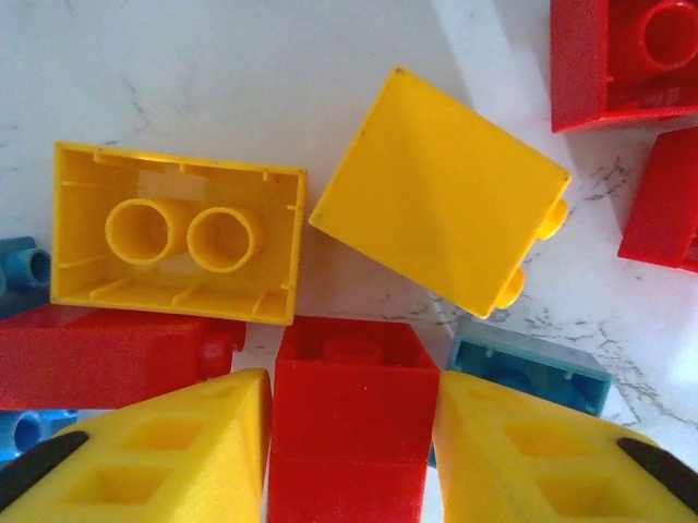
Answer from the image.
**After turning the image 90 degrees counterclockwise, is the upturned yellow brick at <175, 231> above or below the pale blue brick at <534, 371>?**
Below.

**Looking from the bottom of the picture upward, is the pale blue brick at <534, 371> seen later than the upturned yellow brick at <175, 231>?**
No.

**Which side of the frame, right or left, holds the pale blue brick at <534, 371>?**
Right.

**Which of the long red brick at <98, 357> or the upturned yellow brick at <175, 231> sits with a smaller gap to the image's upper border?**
The upturned yellow brick.

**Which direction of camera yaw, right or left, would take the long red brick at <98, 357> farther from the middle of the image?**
Right.

